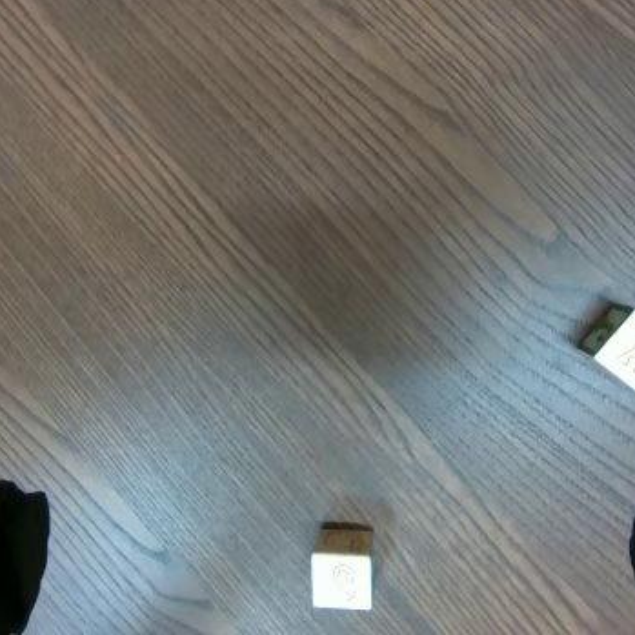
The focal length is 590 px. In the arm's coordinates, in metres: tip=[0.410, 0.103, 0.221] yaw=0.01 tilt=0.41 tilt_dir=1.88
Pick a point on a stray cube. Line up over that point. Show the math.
Stray cube: at (341, 559)
Where the gripper would land: (368, 345)
Gap right in the image ~ -0.012 m
Gap up in the image ~ -0.108 m
Image right, in the arm's axes = (cos(yaw), sin(yaw)) = (cos(0.01), sin(0.01)) = (1.000, 0.010)
Image up, in the arm's axes = (-sin(yaw), cos(yaw)) = (-0.010, 1.000)
Move = gap right * image right + gap up * image up = -0.012 * (1.000, 0.010) + (-0.108) * (-0.010, 1.000) = (-0.011, -0.108) m
New position = tip + move = (0.410, 0.103) + (-0.011, -0.108) = (0.399, -0.005) m
Distance to move = sqrt((-0.011)**2 + (-0.108)**2) = 0.109 m
Lined up to begin with (within 0.02 m)? 0.109 >= 0.02, so no
